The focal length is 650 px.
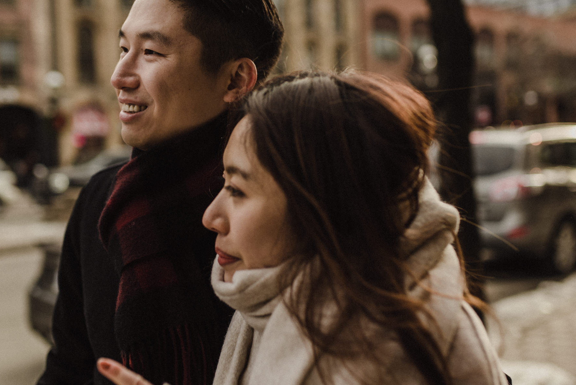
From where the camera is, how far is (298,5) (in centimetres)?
3363

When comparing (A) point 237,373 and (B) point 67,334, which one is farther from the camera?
(B) point 67,334

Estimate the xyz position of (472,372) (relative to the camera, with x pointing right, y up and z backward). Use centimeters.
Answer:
(28, -27, -98)

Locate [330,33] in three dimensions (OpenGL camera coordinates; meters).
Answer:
(2.22, 8.39, -34.60)

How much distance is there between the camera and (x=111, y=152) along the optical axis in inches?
824

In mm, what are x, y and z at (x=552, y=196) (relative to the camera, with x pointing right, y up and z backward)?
(3257, -54, -8043)

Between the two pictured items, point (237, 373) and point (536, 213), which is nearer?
point (237, 373)

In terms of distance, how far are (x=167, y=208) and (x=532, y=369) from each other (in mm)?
3950

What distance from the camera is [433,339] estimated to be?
96cm

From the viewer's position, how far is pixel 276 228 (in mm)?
1072

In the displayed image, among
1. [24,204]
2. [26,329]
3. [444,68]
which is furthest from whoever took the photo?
[24,204]

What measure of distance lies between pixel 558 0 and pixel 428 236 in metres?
79.0

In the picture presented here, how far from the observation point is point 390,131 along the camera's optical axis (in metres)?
1.04

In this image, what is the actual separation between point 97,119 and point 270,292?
28421 millimetres

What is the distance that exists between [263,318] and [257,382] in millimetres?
106

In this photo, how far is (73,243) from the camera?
1.64m

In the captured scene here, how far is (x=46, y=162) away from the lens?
27268 millimetres

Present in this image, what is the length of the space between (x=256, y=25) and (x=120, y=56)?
0.34 m

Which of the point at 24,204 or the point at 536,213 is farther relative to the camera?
the point at 24,204

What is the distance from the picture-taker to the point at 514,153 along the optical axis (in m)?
8.05

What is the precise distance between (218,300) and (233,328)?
0.14 m

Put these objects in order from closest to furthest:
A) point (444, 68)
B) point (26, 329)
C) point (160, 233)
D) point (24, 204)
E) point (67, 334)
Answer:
1. point (160, 233)
2. point (67, 334)
3. point (444, 68)
4. point (26, 329)
5. point (24, 204)

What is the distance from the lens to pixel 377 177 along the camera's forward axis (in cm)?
102
